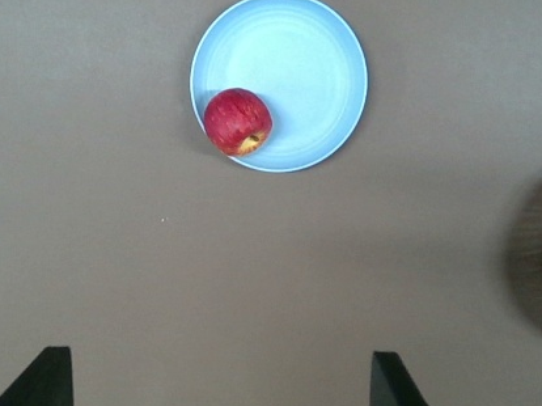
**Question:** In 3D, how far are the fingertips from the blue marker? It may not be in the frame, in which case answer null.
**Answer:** null

